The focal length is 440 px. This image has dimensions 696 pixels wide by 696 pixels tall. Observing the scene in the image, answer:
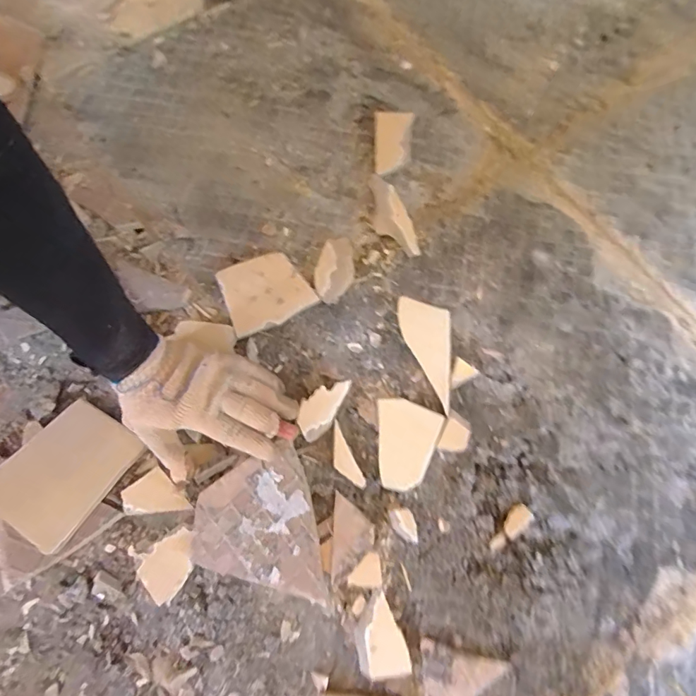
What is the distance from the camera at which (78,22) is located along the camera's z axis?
26.91 inches

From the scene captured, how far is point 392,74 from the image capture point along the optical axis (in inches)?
26.02

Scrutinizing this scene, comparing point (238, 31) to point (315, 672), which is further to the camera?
point (238, 31)

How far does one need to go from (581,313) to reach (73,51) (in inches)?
32.19

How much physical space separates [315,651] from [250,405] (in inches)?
9.64

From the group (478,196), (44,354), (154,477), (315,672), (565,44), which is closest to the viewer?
(315,672)

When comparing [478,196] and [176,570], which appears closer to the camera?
[176,570]

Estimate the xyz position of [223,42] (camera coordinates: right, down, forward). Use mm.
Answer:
(-192, -471, 678)

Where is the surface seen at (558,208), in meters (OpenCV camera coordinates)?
(0.278, -0.185, 0.584)

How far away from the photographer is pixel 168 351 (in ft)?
1.553

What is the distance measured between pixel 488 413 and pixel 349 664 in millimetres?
286

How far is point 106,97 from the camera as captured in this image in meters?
0.642

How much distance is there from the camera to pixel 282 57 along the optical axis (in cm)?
66.2

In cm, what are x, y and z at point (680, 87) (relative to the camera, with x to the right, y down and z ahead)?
(48.6, -38.1, 64.4)

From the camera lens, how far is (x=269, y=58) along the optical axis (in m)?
0.663

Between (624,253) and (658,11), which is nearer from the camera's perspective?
(624,253)

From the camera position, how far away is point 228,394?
45.6 centimetres

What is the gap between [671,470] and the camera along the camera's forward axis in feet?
1.562

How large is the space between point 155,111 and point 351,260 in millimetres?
372

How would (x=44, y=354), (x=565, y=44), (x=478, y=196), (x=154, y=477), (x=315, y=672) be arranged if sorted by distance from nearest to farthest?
(x=315, y=672) < (x=154, y=477) < (x=44, y=354) < (x=478, y=196) < (x=565, y=44)

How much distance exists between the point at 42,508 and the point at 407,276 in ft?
1.560

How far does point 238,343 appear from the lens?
1.701ft

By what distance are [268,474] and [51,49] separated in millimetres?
716
